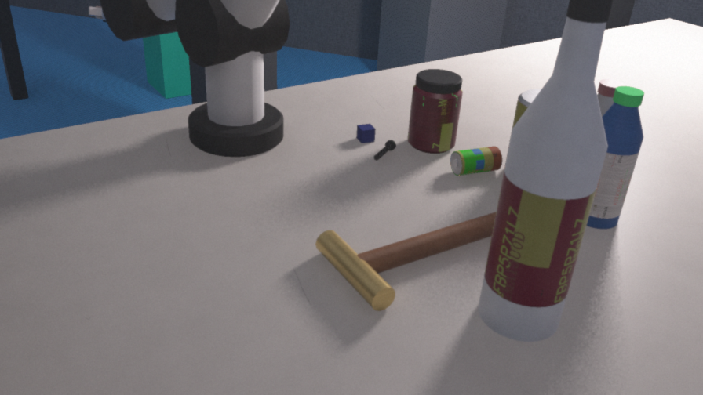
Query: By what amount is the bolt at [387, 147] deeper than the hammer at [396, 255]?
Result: Approx. 24.5cm.
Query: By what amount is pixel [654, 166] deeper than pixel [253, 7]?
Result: Approx. 14.4cm.
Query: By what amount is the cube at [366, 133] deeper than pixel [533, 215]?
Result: Approx. 40.3cm.
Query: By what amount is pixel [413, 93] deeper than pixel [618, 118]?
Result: Approx. 18.6cm.
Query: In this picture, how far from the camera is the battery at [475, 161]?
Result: Approx. 85.4cm.
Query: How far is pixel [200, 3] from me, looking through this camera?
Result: Approx. 79.3cm.
